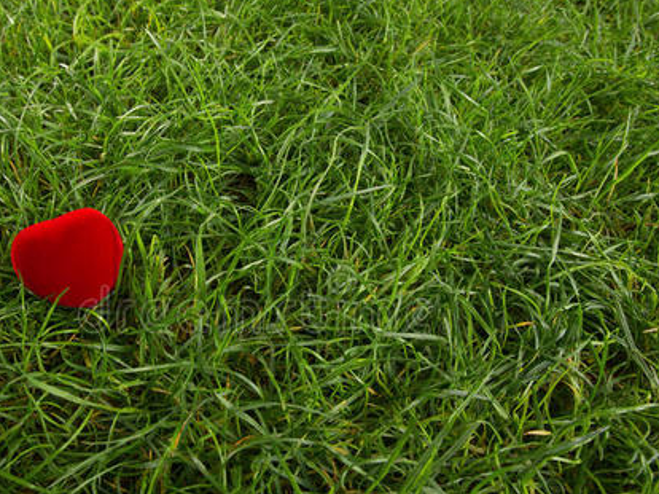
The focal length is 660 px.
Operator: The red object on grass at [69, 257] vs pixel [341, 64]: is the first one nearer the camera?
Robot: Yes
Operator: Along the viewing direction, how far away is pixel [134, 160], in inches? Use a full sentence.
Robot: Looking through the camera, pixel [134, 160] is about 13.9 in away.
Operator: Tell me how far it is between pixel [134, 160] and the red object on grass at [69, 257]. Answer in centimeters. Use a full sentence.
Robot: The real-world distance between pixel [134, 160] and the red object on grass at [69, 257] is approximately 8.5 cm.
